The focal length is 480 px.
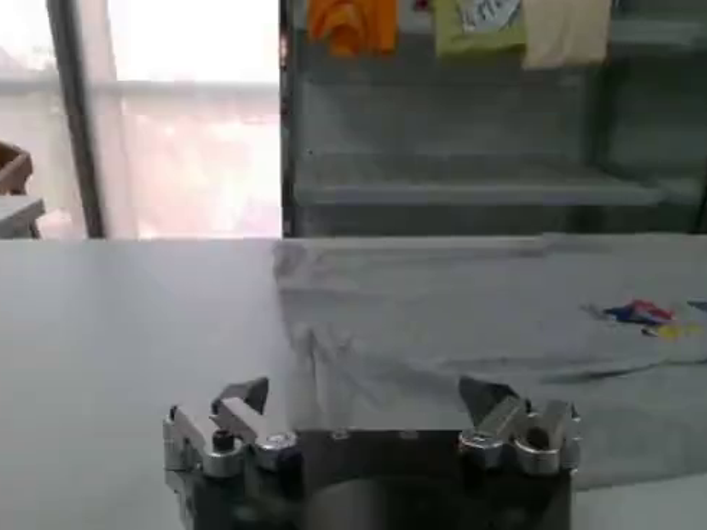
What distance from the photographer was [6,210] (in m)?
0.61

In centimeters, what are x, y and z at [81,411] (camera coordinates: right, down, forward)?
(-15.5, 8.3, 26.2)

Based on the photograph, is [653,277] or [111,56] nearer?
[653,277]

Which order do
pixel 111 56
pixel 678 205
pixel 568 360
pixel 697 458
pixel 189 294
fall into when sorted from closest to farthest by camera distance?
pixel 697 458
pixel 568 360
pixel 189 294
pixel 678 205
pixel 111 56

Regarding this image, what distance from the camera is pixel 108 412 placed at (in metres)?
0.26

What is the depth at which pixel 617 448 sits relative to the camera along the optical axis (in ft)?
0.83

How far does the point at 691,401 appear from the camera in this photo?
295mm

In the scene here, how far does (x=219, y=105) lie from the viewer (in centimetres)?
154.3

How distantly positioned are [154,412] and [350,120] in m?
1.24

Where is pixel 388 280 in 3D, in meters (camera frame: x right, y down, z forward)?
(0.032, 0.014, 0.451)

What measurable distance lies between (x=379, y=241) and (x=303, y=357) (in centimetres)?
25.4

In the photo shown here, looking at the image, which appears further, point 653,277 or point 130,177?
point 130,177

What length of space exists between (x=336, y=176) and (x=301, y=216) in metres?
0.29

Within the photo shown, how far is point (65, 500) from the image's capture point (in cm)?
20.7

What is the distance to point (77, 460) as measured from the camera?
0.23 metres

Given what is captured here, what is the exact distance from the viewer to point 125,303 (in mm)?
386

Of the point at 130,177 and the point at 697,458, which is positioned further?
the point at 130,177

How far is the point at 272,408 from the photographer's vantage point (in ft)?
0.90

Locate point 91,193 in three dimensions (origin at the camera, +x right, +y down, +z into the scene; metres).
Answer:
(-0.904, -0.245, 1.600)

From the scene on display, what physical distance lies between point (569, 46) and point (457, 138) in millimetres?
453

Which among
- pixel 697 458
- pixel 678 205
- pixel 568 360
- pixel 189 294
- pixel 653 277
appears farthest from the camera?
pixel 678 205

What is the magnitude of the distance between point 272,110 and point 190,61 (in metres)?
0.29

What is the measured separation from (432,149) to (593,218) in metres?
0.54
